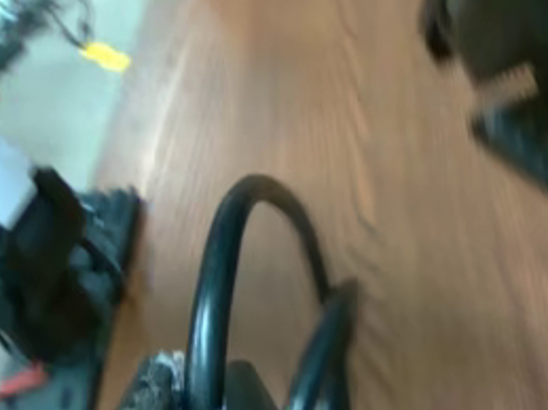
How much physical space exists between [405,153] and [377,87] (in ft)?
0.323

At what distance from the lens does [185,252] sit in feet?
1.885

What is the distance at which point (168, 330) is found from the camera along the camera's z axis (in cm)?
52.4

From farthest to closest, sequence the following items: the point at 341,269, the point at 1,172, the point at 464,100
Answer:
the point at 464,100, the point at 341,269, the point at 1,172

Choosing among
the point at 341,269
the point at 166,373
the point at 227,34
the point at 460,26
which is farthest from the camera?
the point at 227,34

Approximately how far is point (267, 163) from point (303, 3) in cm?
27.1

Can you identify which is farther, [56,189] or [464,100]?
[464,100]

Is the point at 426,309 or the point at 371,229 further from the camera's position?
the point at 371,229

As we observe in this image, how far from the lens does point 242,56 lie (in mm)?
757

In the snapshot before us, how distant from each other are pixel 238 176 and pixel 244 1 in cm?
31.1

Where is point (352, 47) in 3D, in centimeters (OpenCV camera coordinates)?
(8.2, -16.8, 72.6)

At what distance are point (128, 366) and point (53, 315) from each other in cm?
7.7

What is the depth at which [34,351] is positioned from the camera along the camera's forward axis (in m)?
0.473

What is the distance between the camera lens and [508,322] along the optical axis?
0.481 metres

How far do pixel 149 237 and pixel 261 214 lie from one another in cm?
10.0

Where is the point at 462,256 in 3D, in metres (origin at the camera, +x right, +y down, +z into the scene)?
(0.137, 0.037, 0.522)

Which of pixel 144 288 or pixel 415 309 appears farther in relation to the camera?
pixel 144 288

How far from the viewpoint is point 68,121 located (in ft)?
7.183

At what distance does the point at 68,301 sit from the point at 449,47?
14.49 inches

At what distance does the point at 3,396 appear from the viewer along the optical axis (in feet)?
1.587

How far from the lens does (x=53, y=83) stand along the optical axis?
237.2 centimetres

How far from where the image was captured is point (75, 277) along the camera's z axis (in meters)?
0.485

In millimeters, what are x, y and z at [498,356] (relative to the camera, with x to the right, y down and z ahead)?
(143, 96, 466)
